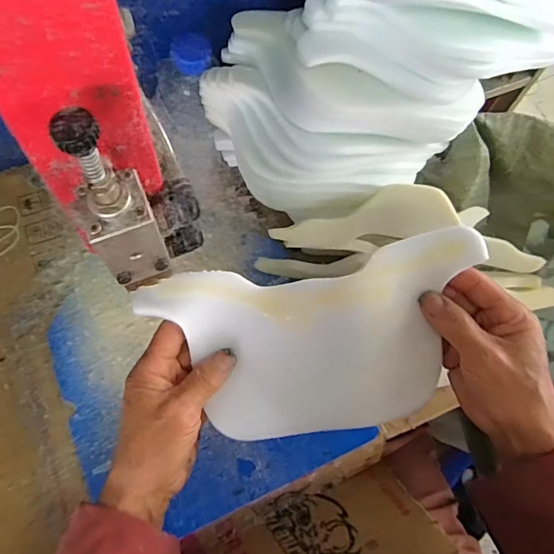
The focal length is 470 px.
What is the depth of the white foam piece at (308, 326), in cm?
35.7
